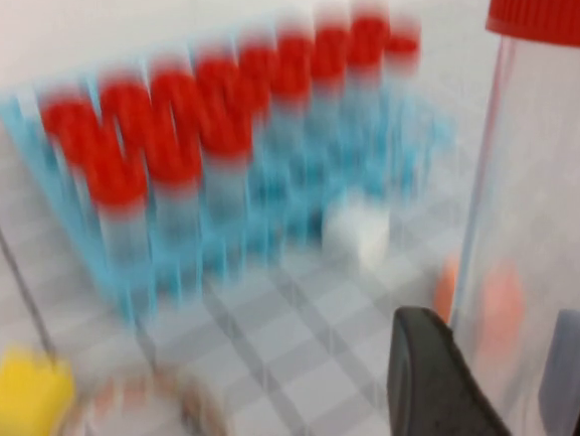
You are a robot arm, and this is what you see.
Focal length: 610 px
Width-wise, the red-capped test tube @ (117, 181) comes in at 26 mm.
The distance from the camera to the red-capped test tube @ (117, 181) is 317 mm.
